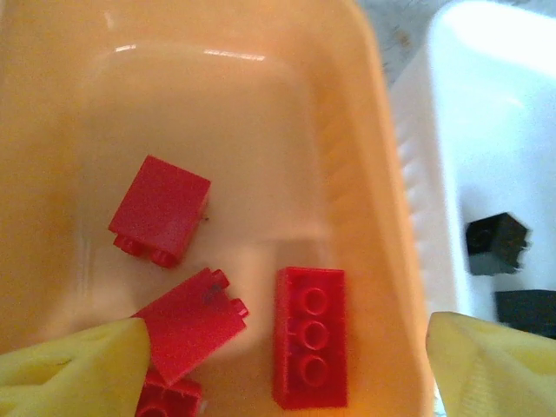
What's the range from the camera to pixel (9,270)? roughly 122 millimeters
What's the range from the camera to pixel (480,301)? roughly 216 millimeters
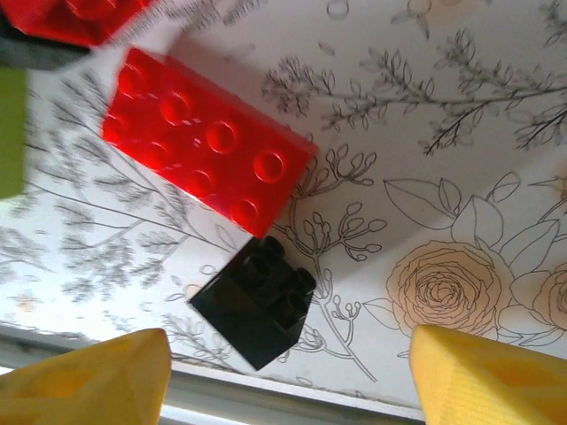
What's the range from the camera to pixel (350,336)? roughly 131 millimeters
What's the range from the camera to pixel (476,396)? roughly 63 millimeters
